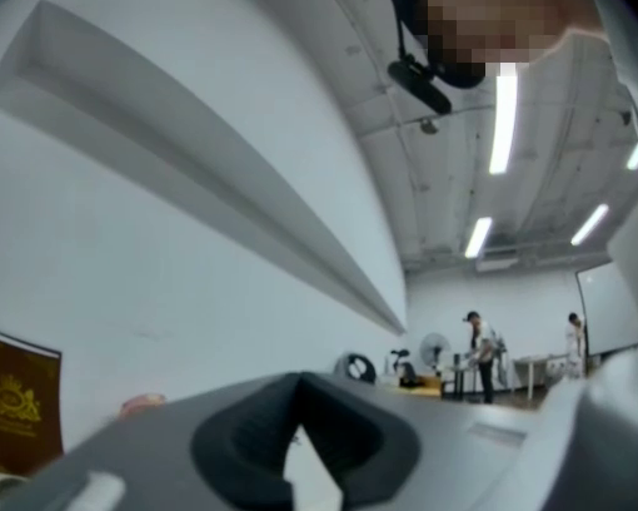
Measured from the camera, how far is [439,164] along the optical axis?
224.2cm

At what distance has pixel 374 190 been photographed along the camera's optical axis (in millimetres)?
2017

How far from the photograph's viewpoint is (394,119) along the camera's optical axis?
1.604m

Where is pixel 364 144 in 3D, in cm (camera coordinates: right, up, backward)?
(50.9, 120.5, -193.2)

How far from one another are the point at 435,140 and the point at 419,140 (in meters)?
0.207

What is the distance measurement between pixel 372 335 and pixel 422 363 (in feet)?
10.525

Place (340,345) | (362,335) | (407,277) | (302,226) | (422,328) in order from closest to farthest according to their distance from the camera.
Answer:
(302,226) → (340,345) → (362,335) → (422,328) → (407,277)

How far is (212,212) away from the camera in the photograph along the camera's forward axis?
17.17 inches

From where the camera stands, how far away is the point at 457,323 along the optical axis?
12.252 feet

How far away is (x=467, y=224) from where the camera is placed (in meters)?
3.167

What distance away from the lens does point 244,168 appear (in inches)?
17.39

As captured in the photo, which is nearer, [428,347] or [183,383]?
[183,383]

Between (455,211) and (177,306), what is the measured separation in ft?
12.515

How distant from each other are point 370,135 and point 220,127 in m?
1.892

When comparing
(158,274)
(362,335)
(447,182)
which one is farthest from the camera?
(447,182)

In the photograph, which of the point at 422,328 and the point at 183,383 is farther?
the point at 422,328

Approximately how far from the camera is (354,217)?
3.368ft

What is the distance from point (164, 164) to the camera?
1.091 ft

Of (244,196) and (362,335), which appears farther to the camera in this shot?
(362,335)

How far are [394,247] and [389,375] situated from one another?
2159mm

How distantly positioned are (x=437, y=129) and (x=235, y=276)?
2019mm

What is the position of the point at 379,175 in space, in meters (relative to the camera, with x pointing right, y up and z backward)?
(0.767, 1.003, -2.299)

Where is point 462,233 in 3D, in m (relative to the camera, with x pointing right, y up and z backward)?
(2.876, 0.498, -3.400)
